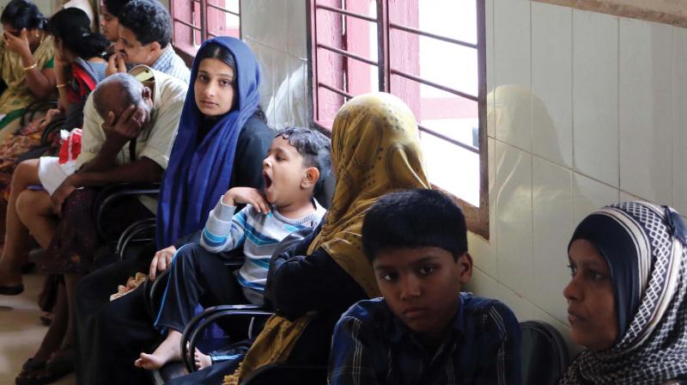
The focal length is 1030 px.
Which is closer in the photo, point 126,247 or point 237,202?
point 237,202

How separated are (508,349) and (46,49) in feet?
18.5

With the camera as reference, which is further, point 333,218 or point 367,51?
point 367,51

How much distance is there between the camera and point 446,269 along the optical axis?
2135mm

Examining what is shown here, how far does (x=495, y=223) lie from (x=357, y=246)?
0.36 m

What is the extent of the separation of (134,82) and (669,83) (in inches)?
114

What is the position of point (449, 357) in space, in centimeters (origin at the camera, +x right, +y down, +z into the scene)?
(21, 33, 208)

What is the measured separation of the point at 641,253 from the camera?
65.0 inches

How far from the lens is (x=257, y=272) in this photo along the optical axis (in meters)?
3.23

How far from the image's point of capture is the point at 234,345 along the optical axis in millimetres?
3207

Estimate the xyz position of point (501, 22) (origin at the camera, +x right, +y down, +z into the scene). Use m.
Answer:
(0.39, -0.42, 2.53)

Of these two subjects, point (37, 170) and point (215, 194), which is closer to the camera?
point (215, 194)

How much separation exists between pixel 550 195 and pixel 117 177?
8.07ft

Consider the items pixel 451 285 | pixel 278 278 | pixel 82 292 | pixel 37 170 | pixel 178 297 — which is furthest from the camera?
pixel 37 170

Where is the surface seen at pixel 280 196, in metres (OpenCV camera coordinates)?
(-0.20, 0.01, 3.18)

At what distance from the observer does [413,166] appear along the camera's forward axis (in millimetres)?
2670

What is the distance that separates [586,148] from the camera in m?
2.16

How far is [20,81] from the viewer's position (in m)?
7.03

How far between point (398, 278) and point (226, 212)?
1218mm

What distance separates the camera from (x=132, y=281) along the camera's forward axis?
372 centimetres

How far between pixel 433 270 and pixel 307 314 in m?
0.64

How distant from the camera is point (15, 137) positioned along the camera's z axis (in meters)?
6.24

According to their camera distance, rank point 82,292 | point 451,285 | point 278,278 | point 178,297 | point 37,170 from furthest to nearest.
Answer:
point 37,170 → point 82,292 → point 178,297 → point 278,278 → point 451,285
